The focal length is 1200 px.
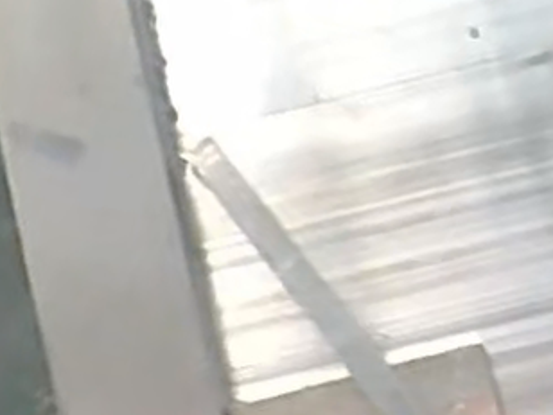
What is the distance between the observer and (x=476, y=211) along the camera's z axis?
0.536 metres

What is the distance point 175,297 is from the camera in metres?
0.543

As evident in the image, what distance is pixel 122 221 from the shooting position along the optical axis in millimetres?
550

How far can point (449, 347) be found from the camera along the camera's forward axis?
529 millimetres

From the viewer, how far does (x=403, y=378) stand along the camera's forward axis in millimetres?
522

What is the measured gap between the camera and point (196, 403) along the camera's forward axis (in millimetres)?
539

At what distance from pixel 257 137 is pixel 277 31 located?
5.0 centimetres

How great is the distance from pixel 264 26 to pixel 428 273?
0.446 ft

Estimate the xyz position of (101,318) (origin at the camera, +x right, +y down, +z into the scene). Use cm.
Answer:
(-7.4, 4.9, 54.5)

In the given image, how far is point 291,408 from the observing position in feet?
1.775

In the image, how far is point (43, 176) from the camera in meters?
0.558

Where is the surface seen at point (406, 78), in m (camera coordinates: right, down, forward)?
(0.059, -0.059, 0.547)

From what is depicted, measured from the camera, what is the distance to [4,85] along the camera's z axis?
56.8 cm

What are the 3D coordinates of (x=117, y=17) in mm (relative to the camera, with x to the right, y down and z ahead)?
(-68, -84, 562)
